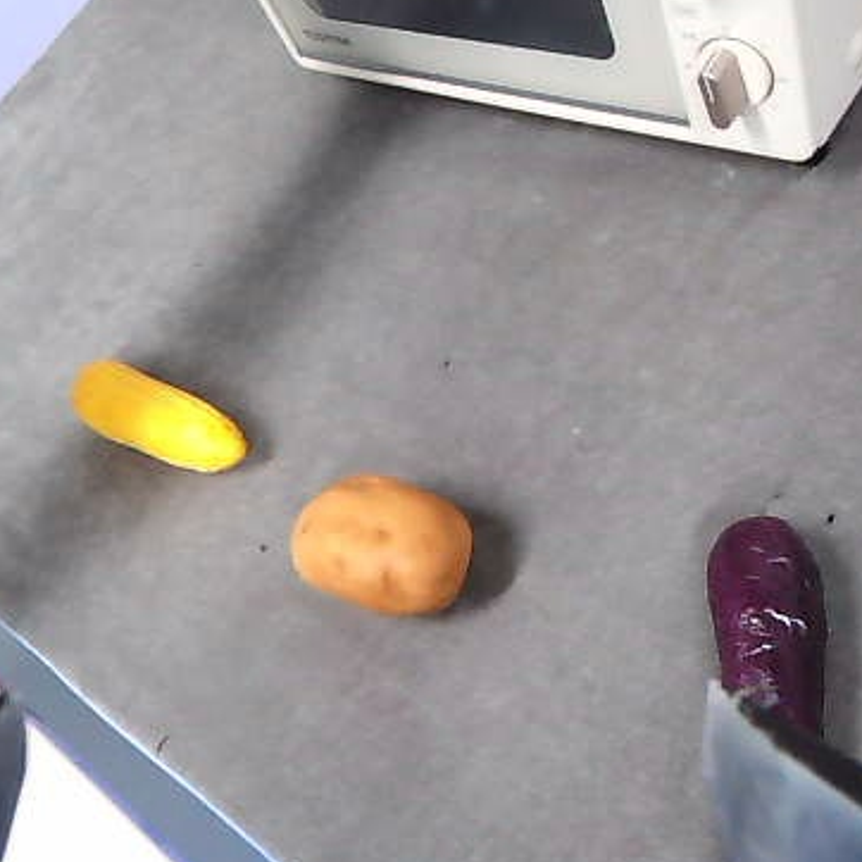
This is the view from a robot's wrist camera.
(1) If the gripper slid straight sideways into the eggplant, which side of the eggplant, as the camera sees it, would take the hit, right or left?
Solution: left
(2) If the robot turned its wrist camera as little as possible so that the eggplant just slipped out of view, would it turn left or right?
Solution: left
